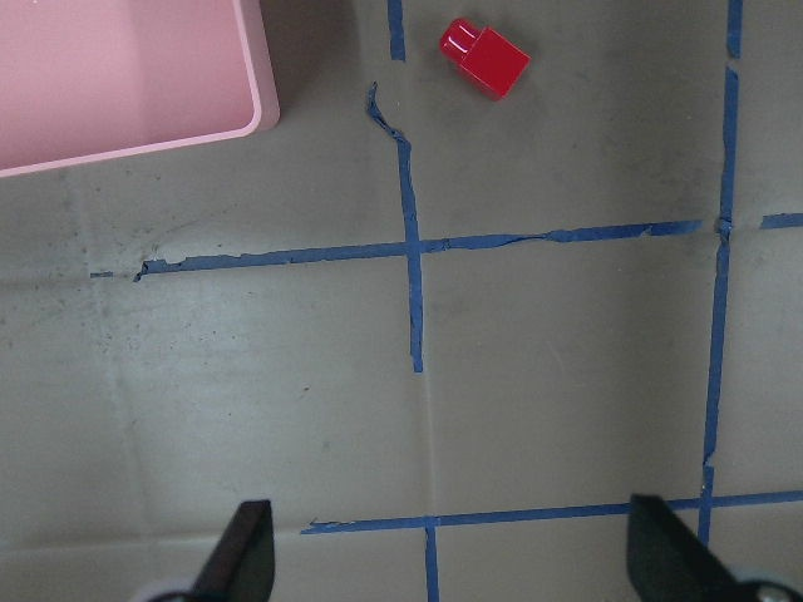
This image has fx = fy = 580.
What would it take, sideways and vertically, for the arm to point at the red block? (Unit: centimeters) right: 4.0 centimeters; up: 19.3 centimeters
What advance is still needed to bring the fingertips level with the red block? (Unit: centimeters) roughly 24.7 centimeters
